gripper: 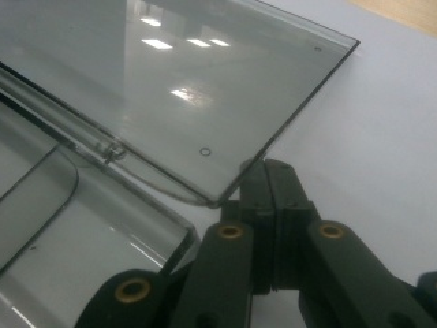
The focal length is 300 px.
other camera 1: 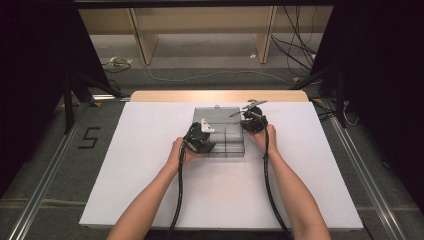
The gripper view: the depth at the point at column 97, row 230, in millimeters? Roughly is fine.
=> 115
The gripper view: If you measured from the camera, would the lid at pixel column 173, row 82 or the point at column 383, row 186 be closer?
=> point at column 383, row 186
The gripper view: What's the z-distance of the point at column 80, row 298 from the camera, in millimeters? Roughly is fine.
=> 105
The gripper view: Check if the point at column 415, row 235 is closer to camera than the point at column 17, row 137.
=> Yes
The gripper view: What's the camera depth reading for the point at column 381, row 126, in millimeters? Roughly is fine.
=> 131
